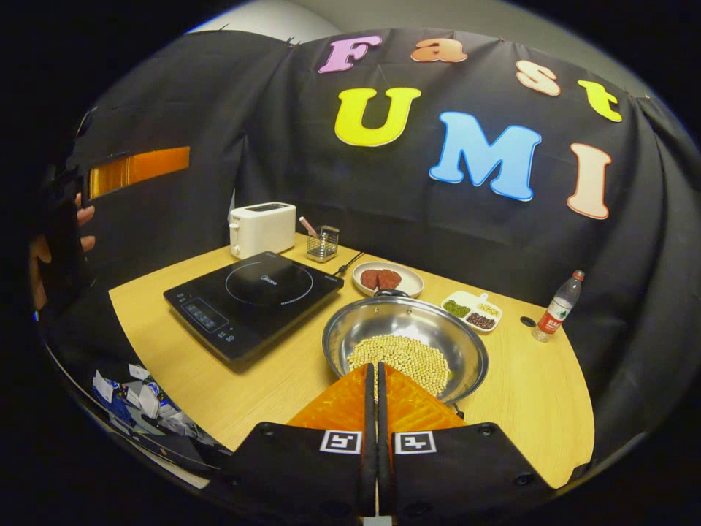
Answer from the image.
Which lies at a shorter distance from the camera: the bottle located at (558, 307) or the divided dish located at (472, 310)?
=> The bottle.
